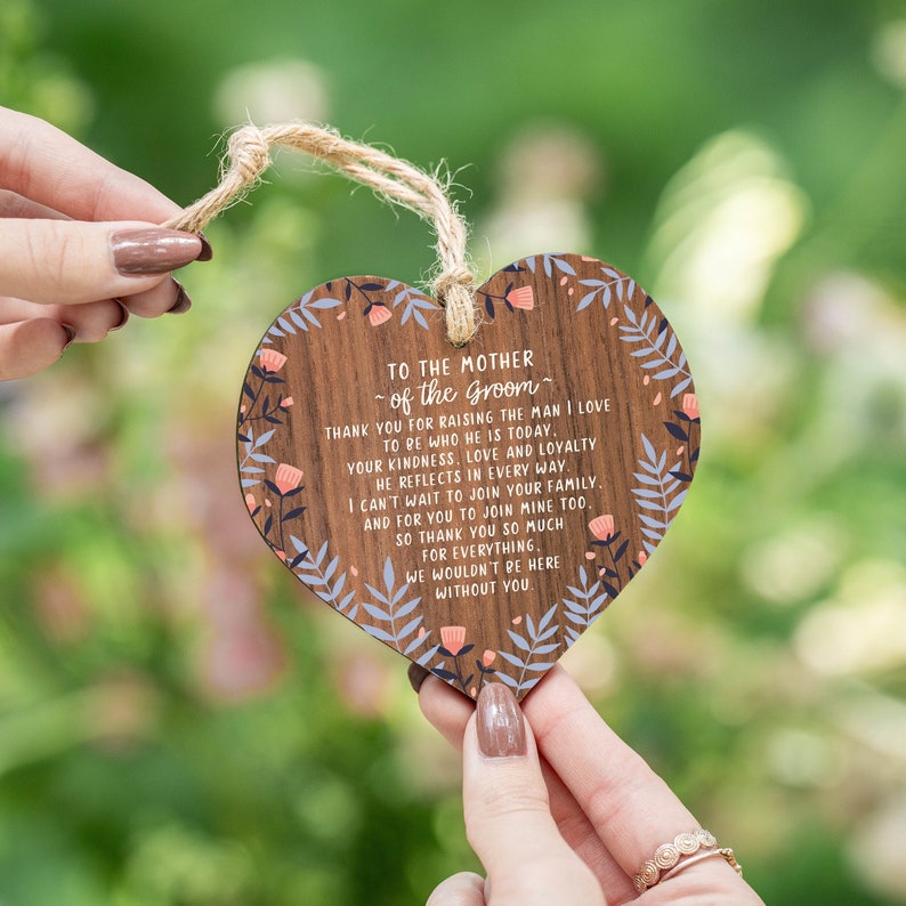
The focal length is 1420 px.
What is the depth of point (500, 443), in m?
0.30
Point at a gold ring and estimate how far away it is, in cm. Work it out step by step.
Pixel: (679, 852)
Endpoints: (632, 879), (730, 849)
Span in the image = sqrt((730 - 632)**2 + (879 - 849)**2) = 102 px
Physical span ~ 2.1 cm
Distance = focal length * physical span / span in the image = 1420 * 2.1 / 102 = 29.2 cm
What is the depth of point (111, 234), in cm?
27.9
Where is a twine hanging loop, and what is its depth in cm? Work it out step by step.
Pixel: (363, 172)
Endpoints: (228, 145), (472, 275)
Span in the image = sqrt((472 - 228)**2 + (275 - 145)**2) = 276 px
Physical span ~ 5.8 cm
Distance = focal length * physical span / span in the image = 1420 * 5.8 / 276 = 29.8 cm
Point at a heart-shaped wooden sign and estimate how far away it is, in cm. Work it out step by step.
Pixel: (470, 460)
Endpoints: (244, 491), (696, 429)
Span in the image = sqrt((696 - 244)**2 + (491 - 429)**2) = 456 px
Physical span ~ 9.6 cm
Distance = focal length * physical span / span in the image = 1420 * 9.6 / 456 = 29.9 cm
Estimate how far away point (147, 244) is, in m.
0.28
